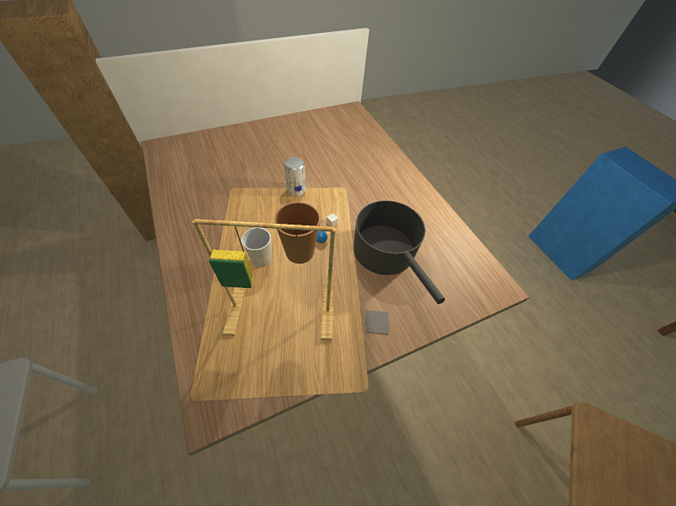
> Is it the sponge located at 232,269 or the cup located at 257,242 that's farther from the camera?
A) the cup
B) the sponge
A
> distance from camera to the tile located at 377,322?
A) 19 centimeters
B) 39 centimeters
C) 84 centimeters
C
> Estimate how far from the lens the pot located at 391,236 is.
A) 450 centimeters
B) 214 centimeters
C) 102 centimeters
C
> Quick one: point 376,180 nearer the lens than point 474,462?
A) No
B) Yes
B
